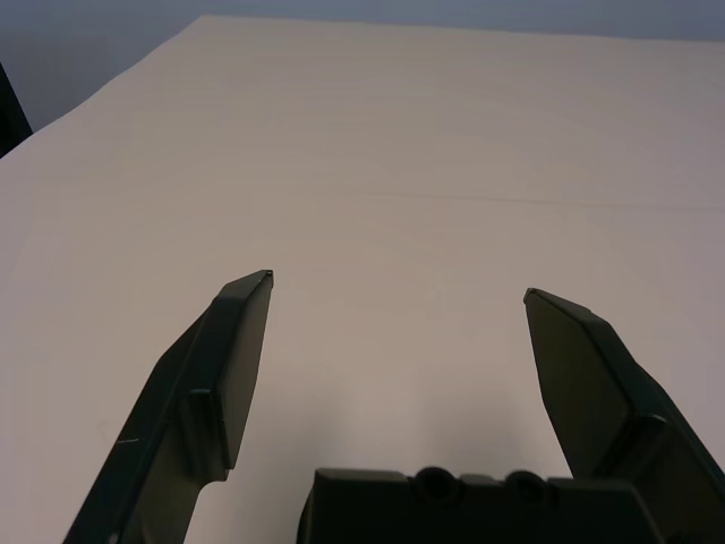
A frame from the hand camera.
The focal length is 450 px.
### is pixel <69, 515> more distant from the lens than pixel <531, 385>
no

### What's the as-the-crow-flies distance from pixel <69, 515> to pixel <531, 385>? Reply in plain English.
The direct distance between pixel <69, 515> and pixel <531, 385> works out to 18.2 centimetres.

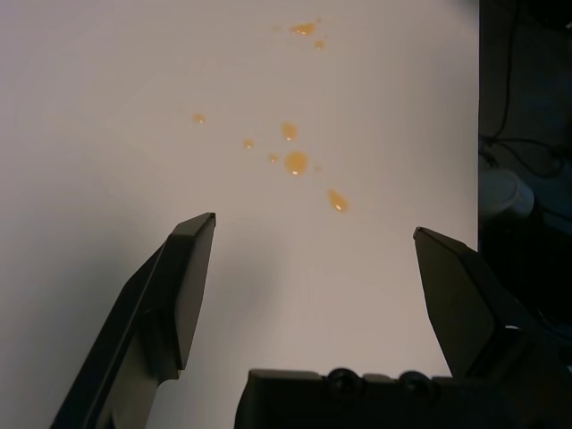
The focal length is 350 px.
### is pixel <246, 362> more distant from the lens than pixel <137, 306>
yes

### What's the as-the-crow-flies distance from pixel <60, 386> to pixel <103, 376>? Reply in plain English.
The direct distance between pixel <60, 386> and pixel <103, 376> works out to 14.7 centimetres.

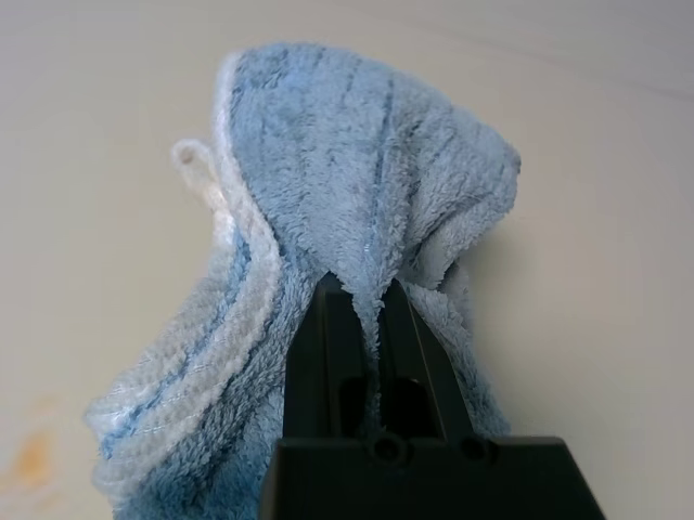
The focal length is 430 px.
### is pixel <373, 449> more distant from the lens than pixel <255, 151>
no

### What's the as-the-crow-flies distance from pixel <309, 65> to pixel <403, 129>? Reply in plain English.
The direct distance between pixel <309, 65> and pixel <403, 129> works out to 3.7 centimetres.

